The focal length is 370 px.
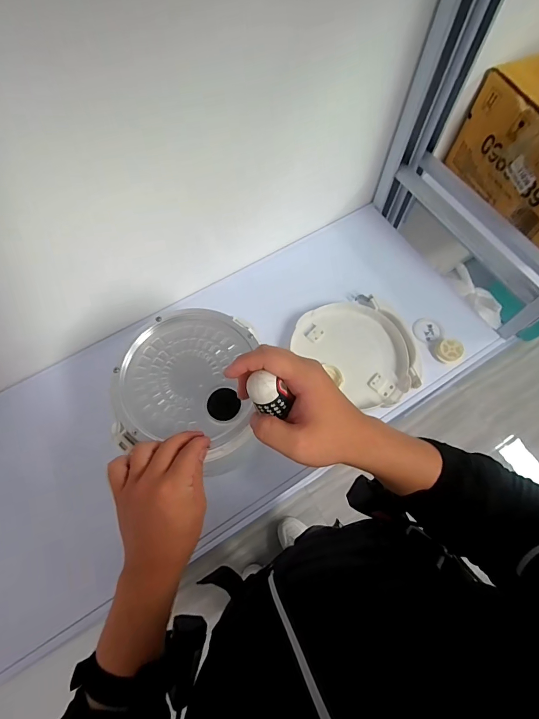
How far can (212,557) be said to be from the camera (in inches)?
51.66

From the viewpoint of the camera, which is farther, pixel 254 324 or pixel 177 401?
pixel 254 324

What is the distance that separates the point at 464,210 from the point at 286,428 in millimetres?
650

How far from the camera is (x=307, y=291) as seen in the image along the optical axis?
0.84m

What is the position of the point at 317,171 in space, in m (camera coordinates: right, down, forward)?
(0.094, -0.370, 0.731)

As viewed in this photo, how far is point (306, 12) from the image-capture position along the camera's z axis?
0.56m

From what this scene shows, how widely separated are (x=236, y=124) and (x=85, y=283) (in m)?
0.40

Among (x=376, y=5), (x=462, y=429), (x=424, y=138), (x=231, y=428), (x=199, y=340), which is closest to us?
(x=231, y=428)

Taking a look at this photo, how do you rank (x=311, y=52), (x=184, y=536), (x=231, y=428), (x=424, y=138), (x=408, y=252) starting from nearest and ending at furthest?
(x=184, y=536)
(x=231, y=428)
(x=311, y=52)
(x=424, y=138)
(x=408, y=252)

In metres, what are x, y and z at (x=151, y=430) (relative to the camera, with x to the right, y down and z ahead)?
(-0.141, 0.086, 0.446)

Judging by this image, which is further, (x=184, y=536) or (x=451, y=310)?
(x=451, y=310)

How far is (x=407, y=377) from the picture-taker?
0.64 m

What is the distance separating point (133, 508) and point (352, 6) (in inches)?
28.88

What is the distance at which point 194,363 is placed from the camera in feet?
1.55

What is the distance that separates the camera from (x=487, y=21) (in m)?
0.55

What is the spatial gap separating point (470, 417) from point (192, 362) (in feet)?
5.00

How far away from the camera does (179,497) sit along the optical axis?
345 millimetres

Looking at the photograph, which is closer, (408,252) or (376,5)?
(376,5)

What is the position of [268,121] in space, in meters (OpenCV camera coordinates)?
(-0.002, -0.435, 0.677)

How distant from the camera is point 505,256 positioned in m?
0.66

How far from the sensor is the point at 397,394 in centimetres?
64.0

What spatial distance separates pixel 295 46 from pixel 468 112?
1.374ft

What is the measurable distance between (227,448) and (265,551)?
3.691 ft
